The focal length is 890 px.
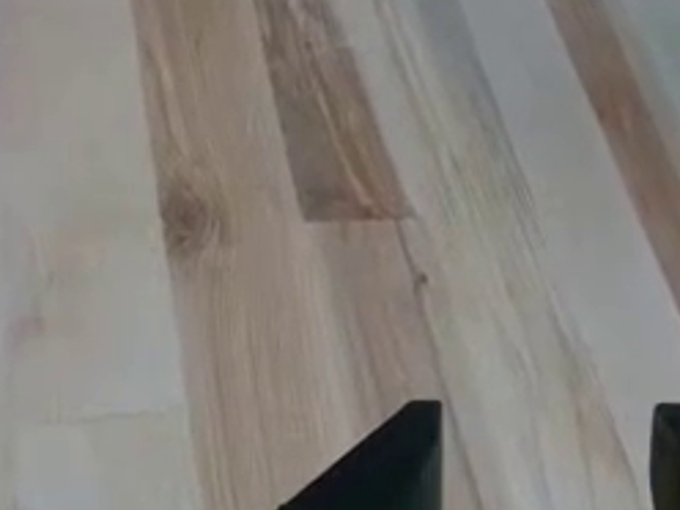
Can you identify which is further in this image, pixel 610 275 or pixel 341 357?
pixel 610 275

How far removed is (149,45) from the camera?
318mm

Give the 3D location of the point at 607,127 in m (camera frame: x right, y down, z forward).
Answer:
(0.110, -0.052, 0.354)

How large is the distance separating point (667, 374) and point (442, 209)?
0.317 feet

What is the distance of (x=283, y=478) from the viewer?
0.245 m

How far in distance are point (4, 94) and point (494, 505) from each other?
0.196 metres

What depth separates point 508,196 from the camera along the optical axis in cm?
32.1

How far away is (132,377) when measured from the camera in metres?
0.251

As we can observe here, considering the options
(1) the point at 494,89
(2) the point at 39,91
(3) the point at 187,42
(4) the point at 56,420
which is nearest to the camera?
(4) the point at 56,420

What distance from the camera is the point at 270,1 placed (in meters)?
0.345

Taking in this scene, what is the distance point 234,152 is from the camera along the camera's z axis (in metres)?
0.302

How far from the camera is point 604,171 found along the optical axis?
13.38 inches

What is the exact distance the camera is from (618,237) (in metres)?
0.324

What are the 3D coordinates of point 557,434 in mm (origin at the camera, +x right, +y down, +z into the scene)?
(69, 56, 271)

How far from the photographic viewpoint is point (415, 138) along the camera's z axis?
326 mm

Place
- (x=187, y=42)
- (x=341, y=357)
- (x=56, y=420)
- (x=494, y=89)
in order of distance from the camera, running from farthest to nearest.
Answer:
(x=494, y=89)
(x=187, y=42)
(x=341, y=357)
(x=56, y=420)

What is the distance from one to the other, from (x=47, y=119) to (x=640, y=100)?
0.232m

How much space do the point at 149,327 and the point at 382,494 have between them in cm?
19.2

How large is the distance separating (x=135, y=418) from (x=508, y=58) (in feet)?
0.690

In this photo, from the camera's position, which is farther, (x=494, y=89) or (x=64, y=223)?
(x=494, y=89)

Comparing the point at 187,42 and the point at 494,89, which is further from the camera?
the point at 494,89

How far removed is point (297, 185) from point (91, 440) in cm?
10.6

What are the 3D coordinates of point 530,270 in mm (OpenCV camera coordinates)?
(67, 5, 305)
